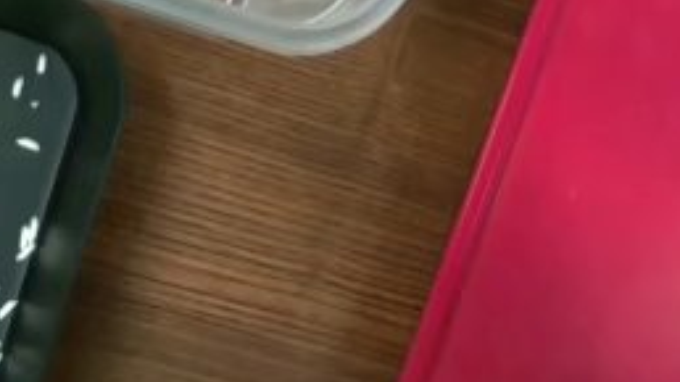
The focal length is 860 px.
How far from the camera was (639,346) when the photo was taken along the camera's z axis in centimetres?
28.1

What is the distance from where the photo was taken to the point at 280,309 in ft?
0.810

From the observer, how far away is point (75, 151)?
0.221 m

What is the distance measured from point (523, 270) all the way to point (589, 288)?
0.073 ft

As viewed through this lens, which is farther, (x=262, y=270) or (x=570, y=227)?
(x=570, y=227)

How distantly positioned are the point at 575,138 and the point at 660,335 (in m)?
0.068

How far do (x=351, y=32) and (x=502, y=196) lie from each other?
0.433ft

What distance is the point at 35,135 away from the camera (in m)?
0.218

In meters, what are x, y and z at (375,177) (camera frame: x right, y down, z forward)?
(0.009, -0.004, 0.253)

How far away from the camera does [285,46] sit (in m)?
0.142

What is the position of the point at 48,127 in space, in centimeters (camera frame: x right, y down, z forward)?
(-7.7, -1.7, 21.9)

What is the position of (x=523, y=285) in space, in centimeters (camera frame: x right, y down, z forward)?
(5.2, 2.8, 26.8)

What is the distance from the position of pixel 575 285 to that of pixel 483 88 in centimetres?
6.6

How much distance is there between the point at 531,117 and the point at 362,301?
0.072 metres

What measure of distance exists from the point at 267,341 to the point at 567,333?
0.092 meters

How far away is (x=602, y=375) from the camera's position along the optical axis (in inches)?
10.96

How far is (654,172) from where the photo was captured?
0.909 feet

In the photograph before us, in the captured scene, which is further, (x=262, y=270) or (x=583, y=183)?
(x=583, y=183)

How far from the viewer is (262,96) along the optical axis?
0.787 feet

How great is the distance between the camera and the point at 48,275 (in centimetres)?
22.0

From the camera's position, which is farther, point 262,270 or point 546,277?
point 546,277
